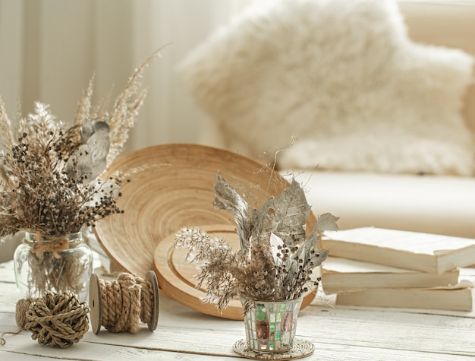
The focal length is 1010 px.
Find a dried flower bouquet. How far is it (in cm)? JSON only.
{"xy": [259, 249], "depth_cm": 116.4}
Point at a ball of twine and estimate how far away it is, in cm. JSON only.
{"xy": [54, 318], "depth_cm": 121.2}
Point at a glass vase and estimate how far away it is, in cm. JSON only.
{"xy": [52, 265], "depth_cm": 133.1}
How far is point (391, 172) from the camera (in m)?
2.053
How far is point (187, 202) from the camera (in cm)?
157.3
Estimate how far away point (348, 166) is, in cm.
208.8
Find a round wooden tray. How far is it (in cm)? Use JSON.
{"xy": [175, 197], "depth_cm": 157.1}
